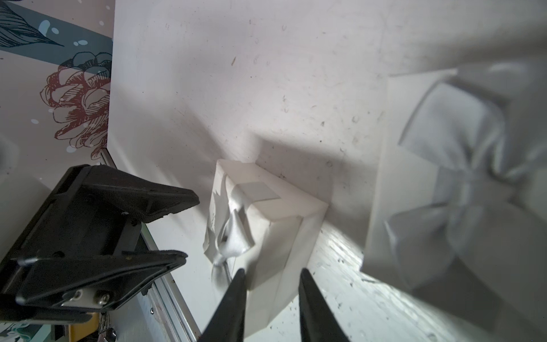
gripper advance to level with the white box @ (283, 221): 0.9 centimetres.
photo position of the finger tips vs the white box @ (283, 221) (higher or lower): Lower.
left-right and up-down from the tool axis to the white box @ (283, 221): 0.5 centimetres right and 2.6 centimetres up.
